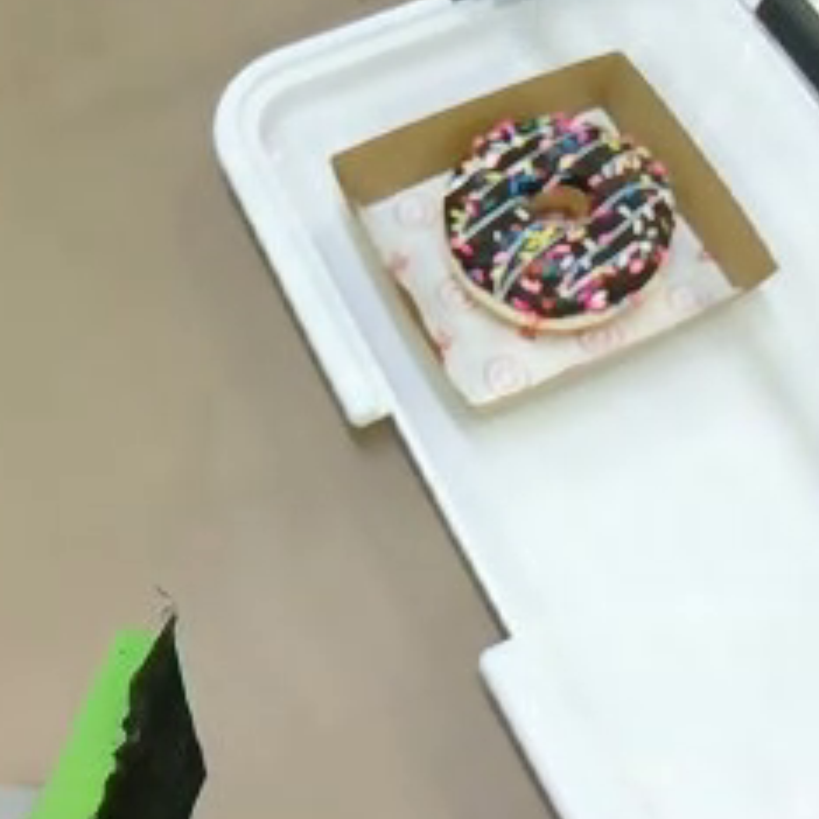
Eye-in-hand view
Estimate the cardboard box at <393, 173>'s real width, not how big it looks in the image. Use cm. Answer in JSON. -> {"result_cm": 13.8}
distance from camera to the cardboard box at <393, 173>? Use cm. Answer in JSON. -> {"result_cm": 52.9}
